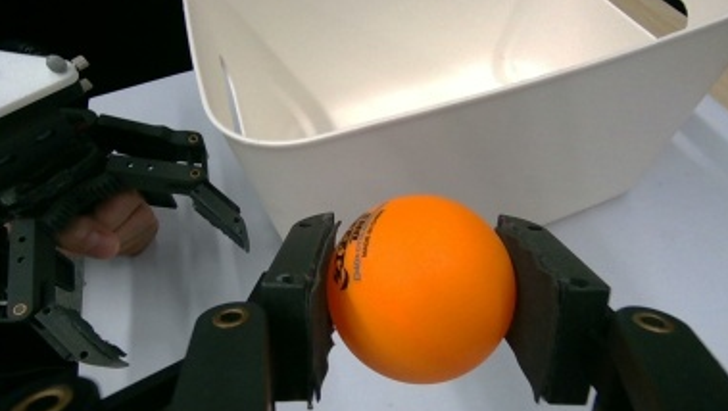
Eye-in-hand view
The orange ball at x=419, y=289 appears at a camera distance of 64mm.
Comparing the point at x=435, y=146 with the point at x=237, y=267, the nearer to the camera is the point at x=435, y=146.
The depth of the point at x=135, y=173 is 223mm.
